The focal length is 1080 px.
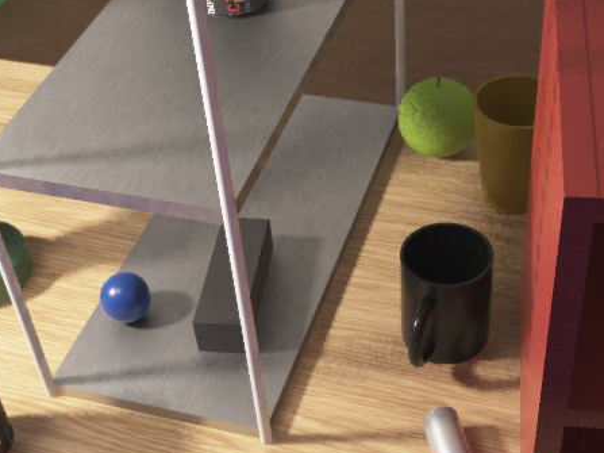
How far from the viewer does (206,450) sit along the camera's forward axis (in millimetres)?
795

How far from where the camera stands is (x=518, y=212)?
955mm

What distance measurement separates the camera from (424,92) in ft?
3.241

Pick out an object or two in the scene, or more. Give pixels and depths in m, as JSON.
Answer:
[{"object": "mug", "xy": [445, 306], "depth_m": 0.793}, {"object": "block", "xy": [219, 288], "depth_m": 0.851}, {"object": "ball", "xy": [124, 296], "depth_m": 0.852}]

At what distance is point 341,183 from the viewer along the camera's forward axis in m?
0.989

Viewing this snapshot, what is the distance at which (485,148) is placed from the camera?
0.916 meters

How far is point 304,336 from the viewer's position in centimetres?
85.4

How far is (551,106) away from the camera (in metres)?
0.597

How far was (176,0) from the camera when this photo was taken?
0.830 m
